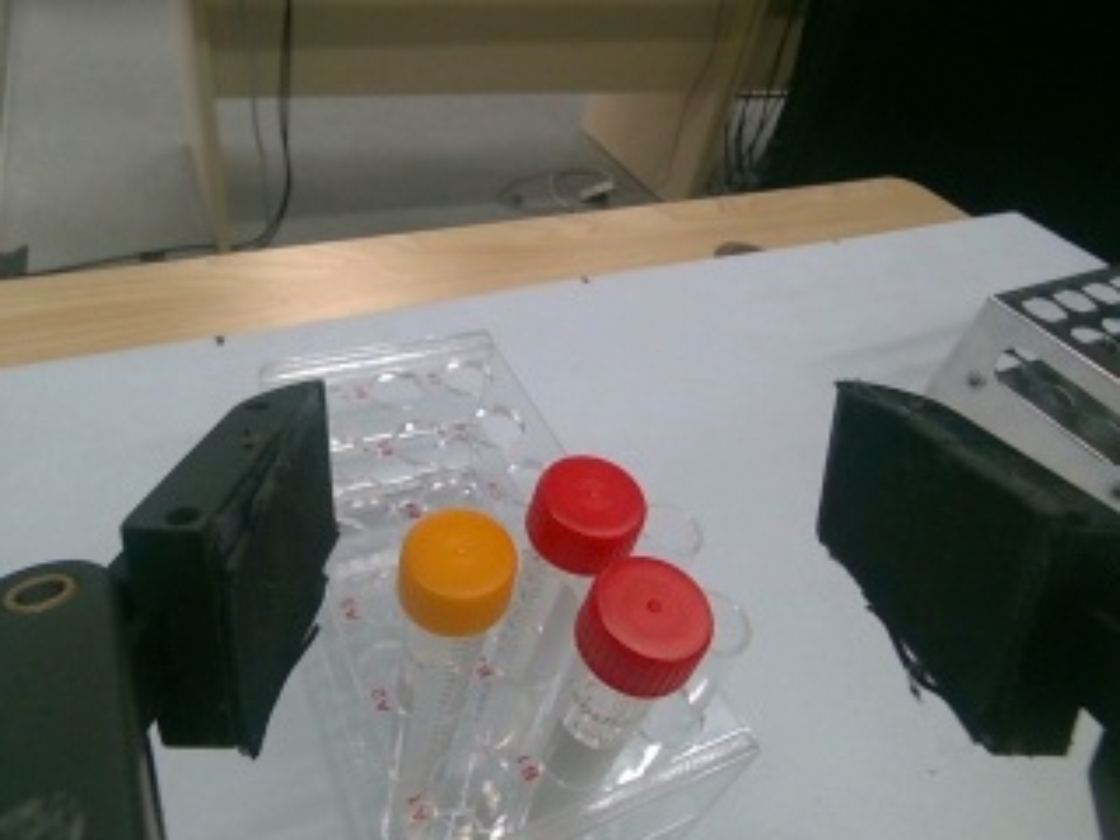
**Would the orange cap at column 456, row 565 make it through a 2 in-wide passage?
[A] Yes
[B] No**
A

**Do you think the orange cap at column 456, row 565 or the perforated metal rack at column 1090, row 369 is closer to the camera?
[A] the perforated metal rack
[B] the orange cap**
B

